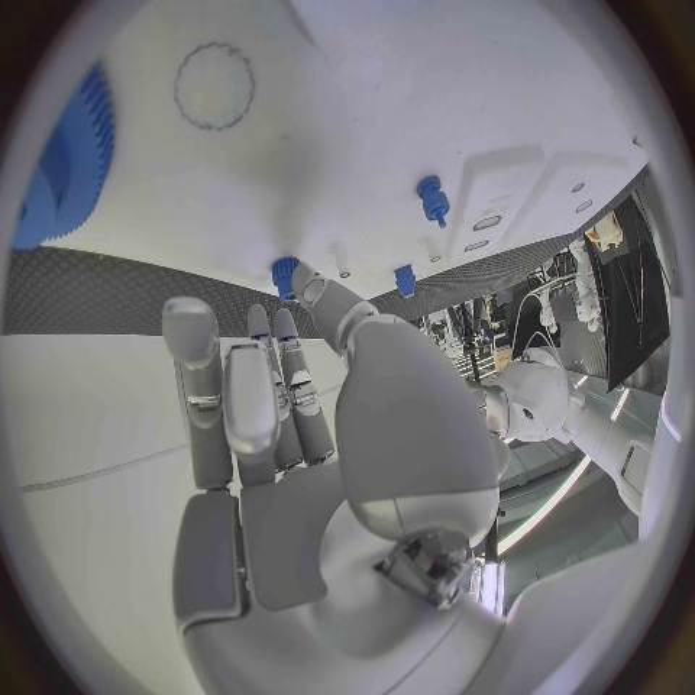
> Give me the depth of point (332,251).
Roughly 13.7 cm
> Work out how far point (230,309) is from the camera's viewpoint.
Roughly 18.7 cm
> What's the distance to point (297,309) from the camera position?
Roughly 24.1 cm
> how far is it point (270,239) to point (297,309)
Roughly 13.8 cm
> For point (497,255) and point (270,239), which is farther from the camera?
Point (497,255)
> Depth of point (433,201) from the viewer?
Roughly 8.5 cm
